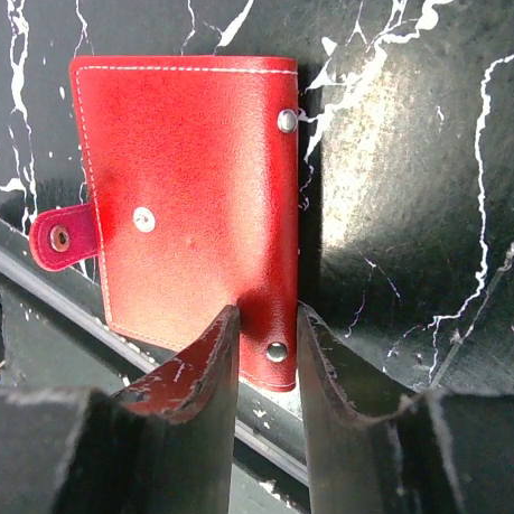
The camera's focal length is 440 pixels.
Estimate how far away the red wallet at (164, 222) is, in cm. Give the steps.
True size ~ 10.1 cm
Edge pixels: (162, 345), (167, 57)
Size in pixels = sqrt((167 - 162)**2 + (345 - 57)**2) = 288 px
Distance = focal length * true size / size in pixels = 440 * 10.1 / 288 = 15.4 cm
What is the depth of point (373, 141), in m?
0.123
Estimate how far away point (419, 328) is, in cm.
13.3
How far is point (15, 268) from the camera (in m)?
0.248
